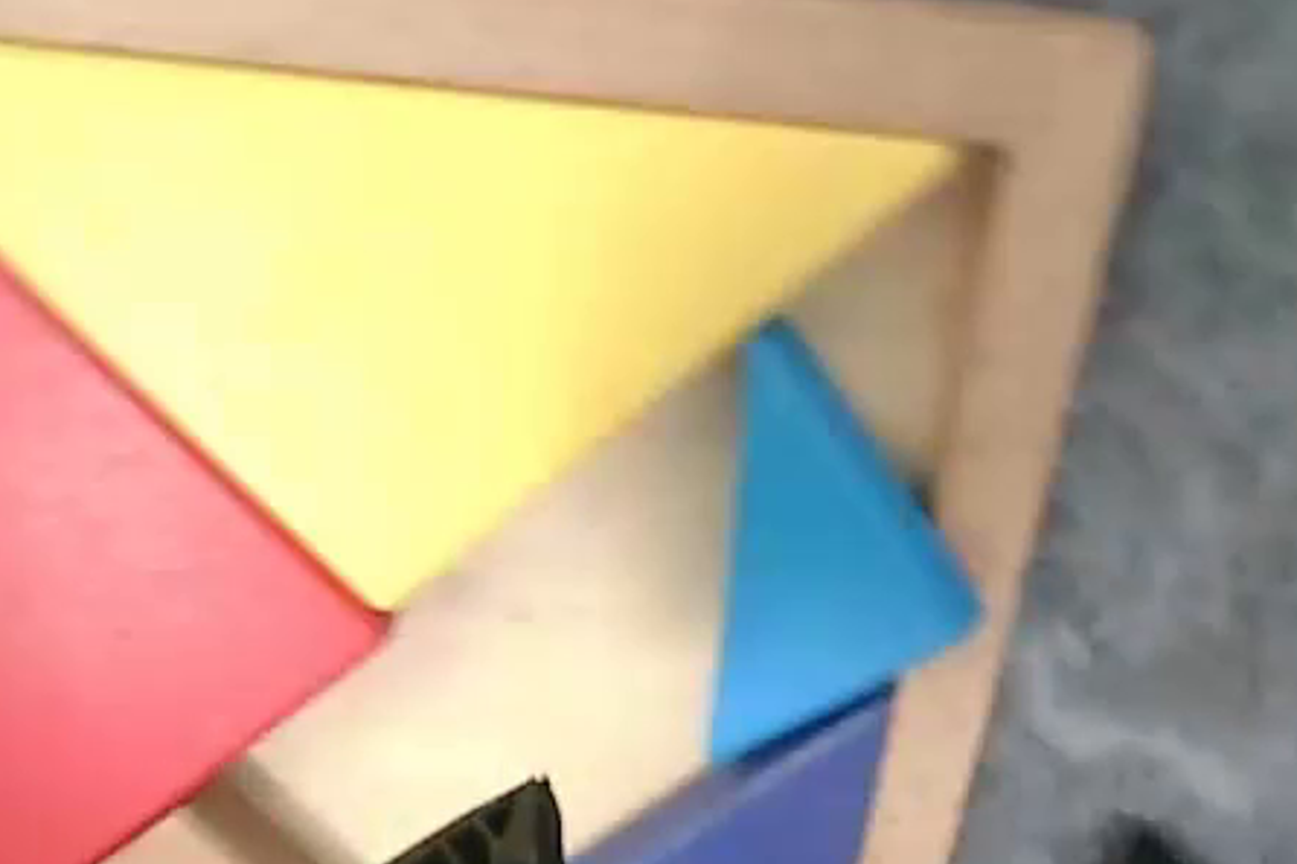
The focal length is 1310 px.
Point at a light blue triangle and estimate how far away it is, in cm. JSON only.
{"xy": [818, 554], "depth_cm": 14.2}
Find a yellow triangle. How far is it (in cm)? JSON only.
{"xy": [382, 304], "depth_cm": 13.3}
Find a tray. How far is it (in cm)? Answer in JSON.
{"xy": [1039, 362], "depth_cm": 13.1}
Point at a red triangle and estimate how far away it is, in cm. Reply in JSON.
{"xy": [30, 565], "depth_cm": 14.6}
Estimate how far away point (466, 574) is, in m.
0.15
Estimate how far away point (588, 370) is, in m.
0.14
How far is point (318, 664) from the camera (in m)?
0.15
